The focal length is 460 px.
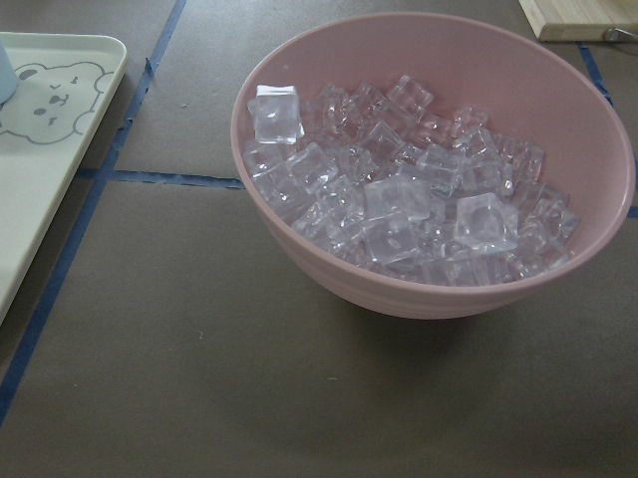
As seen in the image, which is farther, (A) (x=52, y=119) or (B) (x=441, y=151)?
(A) (x=52, y=119)

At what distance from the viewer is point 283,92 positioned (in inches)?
8.86

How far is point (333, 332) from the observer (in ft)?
0.904

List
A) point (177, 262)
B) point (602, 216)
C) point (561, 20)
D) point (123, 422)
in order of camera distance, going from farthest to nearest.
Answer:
1. point (561, 20)
2. point (177, 262)
3. point (123, 422)
4. point (602, 216)

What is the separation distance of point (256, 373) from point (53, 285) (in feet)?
0.468

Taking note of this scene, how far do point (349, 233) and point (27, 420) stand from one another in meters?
0.198

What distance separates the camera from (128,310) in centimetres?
28.2

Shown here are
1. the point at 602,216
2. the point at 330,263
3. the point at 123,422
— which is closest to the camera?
the point at 330,263

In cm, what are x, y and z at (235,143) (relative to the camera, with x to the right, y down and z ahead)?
(-4.1, -4.8, 22.9)

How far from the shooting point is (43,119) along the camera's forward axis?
14.62 inches

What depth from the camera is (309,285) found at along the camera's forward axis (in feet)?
0.962

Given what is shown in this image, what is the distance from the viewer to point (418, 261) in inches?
8.55

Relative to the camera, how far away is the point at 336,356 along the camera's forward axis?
0.877 feet

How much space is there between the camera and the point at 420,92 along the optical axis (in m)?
0.311

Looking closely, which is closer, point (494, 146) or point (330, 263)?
point (330, 263)

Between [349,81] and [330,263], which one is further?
[349,81]

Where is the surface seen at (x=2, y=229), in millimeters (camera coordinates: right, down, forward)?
(-213, -8, 311)

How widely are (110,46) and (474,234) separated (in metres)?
0.368

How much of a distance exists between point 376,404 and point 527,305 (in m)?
0.115

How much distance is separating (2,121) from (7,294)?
17.3cm

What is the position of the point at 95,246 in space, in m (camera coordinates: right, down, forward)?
(-0.148, 0.003, 0.307)

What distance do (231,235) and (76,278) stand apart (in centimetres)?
10.1

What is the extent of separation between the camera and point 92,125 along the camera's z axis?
0.356m
